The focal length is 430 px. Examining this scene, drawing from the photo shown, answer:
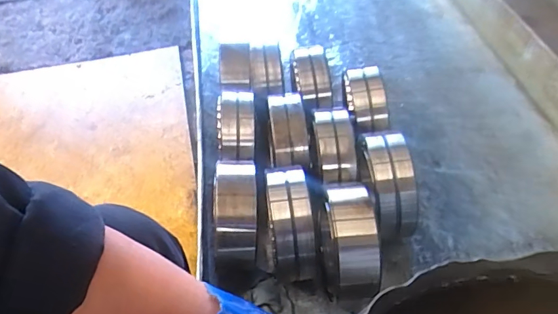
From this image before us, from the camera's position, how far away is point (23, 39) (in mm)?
1427

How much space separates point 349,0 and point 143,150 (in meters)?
0.670

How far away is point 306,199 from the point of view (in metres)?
0.636

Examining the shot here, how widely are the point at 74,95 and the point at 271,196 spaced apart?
2.763 feet

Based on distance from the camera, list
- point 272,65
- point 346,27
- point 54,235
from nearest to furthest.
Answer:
point 54,235 → point 272,65 → point 346,27

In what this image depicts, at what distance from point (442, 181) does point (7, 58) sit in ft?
4.349

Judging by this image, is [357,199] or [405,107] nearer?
[357,199]

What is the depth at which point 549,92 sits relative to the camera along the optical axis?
2.857 feet

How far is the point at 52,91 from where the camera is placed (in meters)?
1.228

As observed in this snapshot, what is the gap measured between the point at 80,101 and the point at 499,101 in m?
1.046

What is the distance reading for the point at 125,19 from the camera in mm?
1470

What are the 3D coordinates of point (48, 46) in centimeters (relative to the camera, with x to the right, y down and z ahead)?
(-74.7, -35.7, 139.2)

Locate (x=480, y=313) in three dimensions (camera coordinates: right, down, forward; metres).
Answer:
(0.209, 0.162, 0.452)

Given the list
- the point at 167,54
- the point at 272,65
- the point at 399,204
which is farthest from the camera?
the point at 167,54

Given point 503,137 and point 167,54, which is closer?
point 503,137

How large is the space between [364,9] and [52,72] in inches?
36.29

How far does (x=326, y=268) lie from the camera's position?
2.141ft

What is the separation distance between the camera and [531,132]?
0.852m

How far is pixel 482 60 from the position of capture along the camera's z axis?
37.93 inches

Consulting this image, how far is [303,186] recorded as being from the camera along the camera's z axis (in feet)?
2.101

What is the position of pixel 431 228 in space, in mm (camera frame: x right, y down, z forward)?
(255, 120, 733)

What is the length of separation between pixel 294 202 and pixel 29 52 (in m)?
1.172

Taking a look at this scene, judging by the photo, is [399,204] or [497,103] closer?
[399,204]
